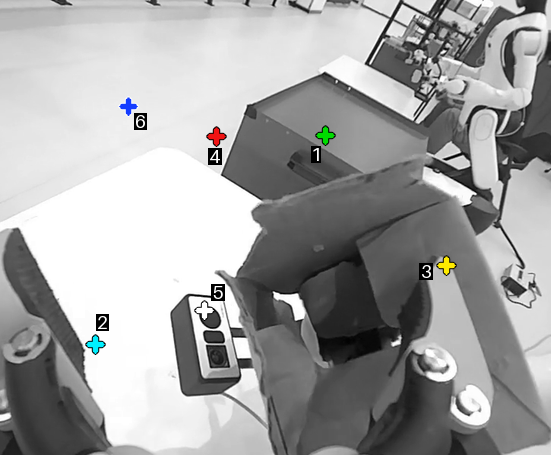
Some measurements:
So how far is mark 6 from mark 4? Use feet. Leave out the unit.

1.9

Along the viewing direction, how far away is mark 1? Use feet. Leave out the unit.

2.7

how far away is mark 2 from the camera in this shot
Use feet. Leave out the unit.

1.3

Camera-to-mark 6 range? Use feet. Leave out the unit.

7.2

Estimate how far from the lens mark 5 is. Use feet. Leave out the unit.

0.8

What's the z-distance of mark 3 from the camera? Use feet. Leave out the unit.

0.4

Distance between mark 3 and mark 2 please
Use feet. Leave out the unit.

1.3

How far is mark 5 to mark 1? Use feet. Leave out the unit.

2.1

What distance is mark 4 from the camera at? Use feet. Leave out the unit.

7.8

